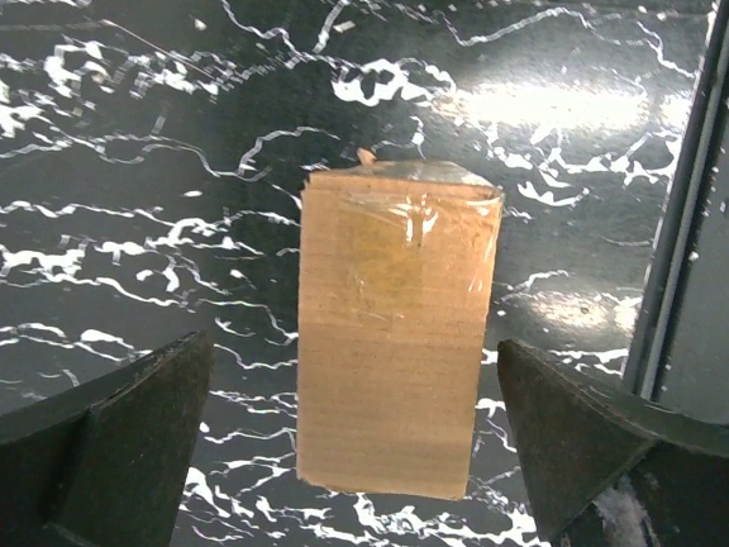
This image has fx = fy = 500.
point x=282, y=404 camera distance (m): 0.350
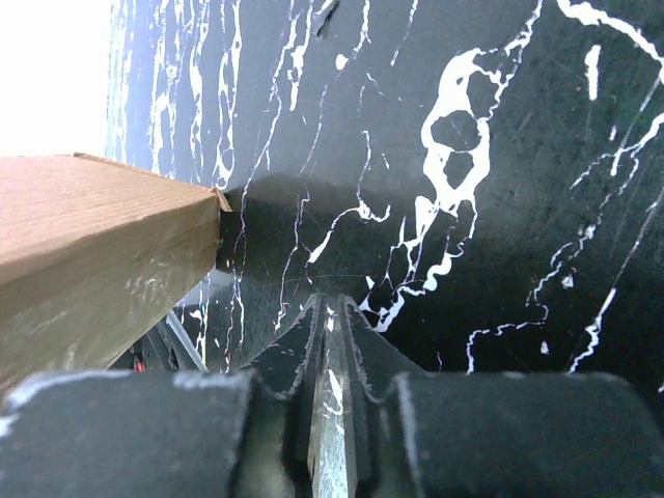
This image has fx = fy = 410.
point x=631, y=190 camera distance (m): 0.082
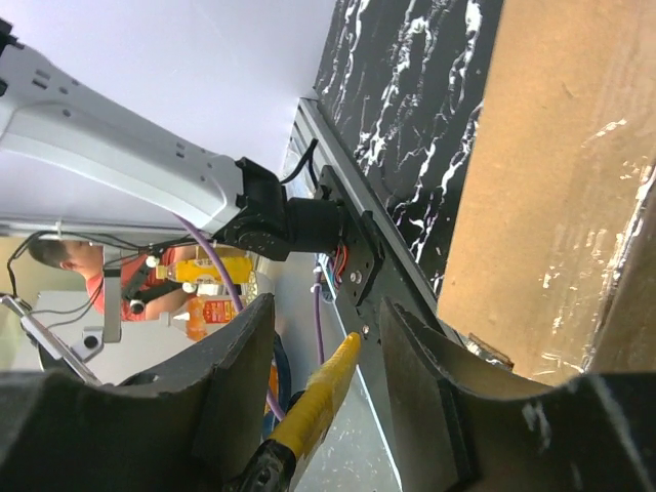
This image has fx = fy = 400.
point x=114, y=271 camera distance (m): 0.766
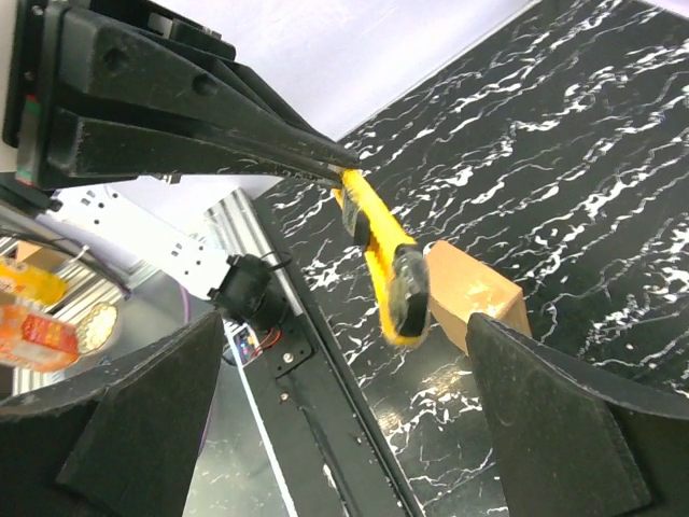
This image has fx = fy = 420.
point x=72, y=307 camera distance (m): 0.878
